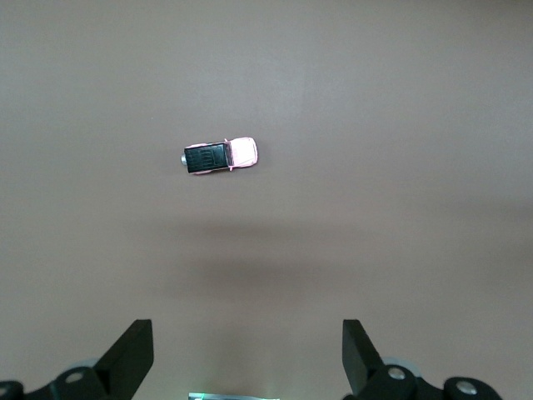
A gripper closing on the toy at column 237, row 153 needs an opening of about 4.7 centimeters.
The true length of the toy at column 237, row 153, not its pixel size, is 13.3 centimeters.
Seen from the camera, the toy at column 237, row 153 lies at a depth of 57.2 centimeters.
